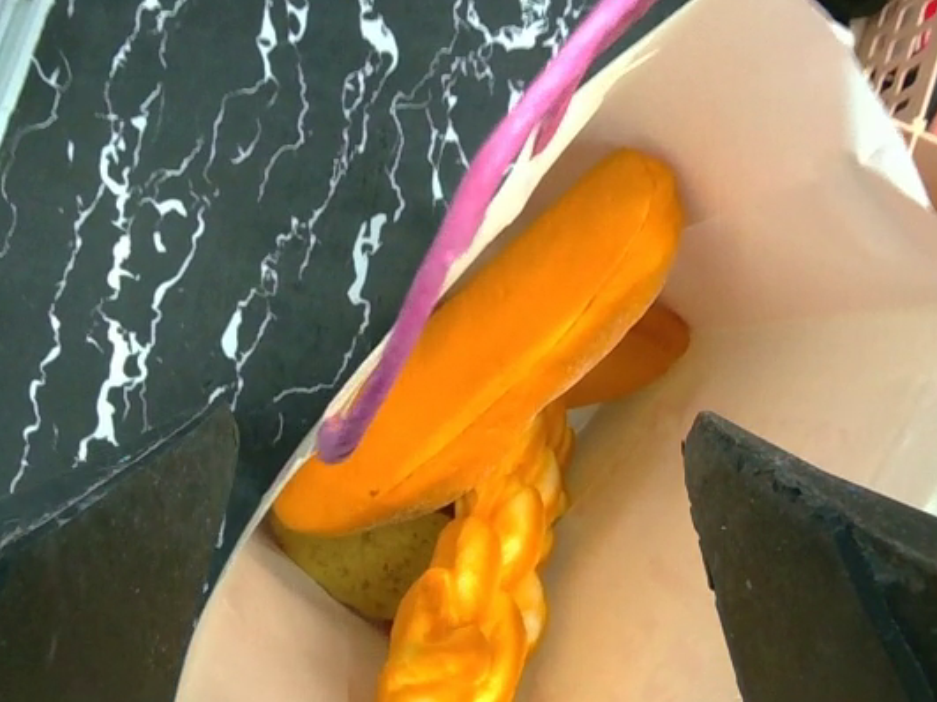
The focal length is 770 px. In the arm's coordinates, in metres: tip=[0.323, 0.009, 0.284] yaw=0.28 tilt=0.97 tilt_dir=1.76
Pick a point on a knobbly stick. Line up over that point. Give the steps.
Knobbly stick: at (484, 595)
Where the gripper would land: (416, 403)
Gap right in the picture ≈ 0.021 m
Gap up in the picture ≈ -0.061 m
Picture right, in the arm's axes = (cos(yaw), sin(yaw)) = (cos(0.28), sin(0.28)) = (0.961, 0.276)
Picture up, in the arm's axes = (-sin(yaw), cos(yaw)) = (-0.276, 0.961)
Move = gap right × picture right + gap up × picture up = 0.021 × (0.961, 0.276) + (-0.061) × (-0.276, 0.961) = (0.037, -0.053) m
Goal = tip + move = (0.323, 0.009) + (0.037, -0.053) = (0.360, -0.044) m
Length of the move = √(0.037² + (-0.053)²) = 0.065 m
Lined up before moving (within 0.02 m)? 0.065 ≥ 0.02, so no
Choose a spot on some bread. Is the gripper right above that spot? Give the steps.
Bread: at (456, 427)
Where the gripper would land: (416, 403)
Gap right in the picture ≈ 0.014 m
Gap up in the picture ≈ -0.008 m
Picture right, in the arm's axes = (cos(yaw), sin(yaw)) = (cos(0.28), sin(0.28)) = (0.961, 0.276)
Picture up, in the arm's axes = (-sin(yaw), cos(yaw)) = (-0.276, 0.961)
Move = gap right × picture right + gap up × picture up = 0.014 × (0.961, 0.276) + (-0.008) × (-0.276, 0.961) = (0.016, -0.004) m
Goal = tip + move = (0.323, 0.009) + (0.016, -0.004) = (0.339, 0.005) m
Length of the move = √(0.016² + (-0.004)²) = 0.016 m
Lined up (within 0.02 m)? 0.016 < 0.02, so yes
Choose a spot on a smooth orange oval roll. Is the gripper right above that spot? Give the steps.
Smooth orange oval roll: at (535, 323)
Where the gripper would land: (416, 403)
Gap right in the picture ≈ 0.039 m
Gap up in the picture ≈ 0.028 m
Picture right, in the arm's axes = (cos(yaw), sin(yaw)) = (cos(0.28), sin(0.28)) = (0.961, 0.276)
Picture up, in the arm's axes = (-sin(yaw), cos(yaw)) = (-0.276, 0.961)
Move = gap right × picture right + gap up × picture up = 0.039 × (0.961, 0.276) + 0.028 × (-0.276, 0.961) = (0.030, 0.038) m
Goal = tip + move = (0.323, 0.009) + (0.030, 0.038) = (0.353, 0.047) m
Length of the move = √(0.030² + 0.038²) = 0.048 m
Lined up (within 0.02 m)? 0.048 ≥ 0.02, so no
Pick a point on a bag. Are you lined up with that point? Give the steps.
Bag: at (826, 295)
Where the gripper would land: (416, 403)
Gap right in the picture ≈ 0.131 m
Gap up in the picture ≈ 0.036 m
Picture right, in the arm's axes = (cos(yaw), sin(yaw)) = (cos(0.28), sin(0.28)) = (0.961, 0.276)
Picture up, in the arm's axes = (-sin(yaw), cos(yaw)) = (-0.276, 0.961)
Move = gap right × picture right + gap up × picture up = 0.131 × (0.961, 0.276) + 0.036 × (-0.276, 0.961) = (0.116, 0.071) m
Goal = tip + move = (0.323, 0.009) + (0.116, 0.071) = (0.439, 0.080) m
Length of the move = √(0.116² + 0.071²) = 0.136 m
Lined up (within 0.02 m)? 0.136 ≥ 0.02, so no
